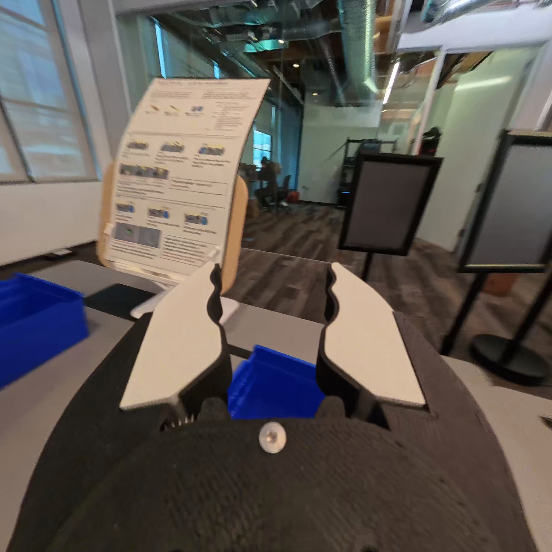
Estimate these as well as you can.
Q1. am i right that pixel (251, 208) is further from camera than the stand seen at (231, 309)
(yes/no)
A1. yes

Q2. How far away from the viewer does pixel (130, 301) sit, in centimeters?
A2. Roughly 61.7 cm from the viewpoint.

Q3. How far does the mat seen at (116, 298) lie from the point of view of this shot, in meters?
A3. 0.629 m, roughly.

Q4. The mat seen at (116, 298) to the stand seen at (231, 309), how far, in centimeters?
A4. About 31.8 cm apart.

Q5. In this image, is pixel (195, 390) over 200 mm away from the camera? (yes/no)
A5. no

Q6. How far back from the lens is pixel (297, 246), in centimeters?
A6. It's about 340.1 cm away.

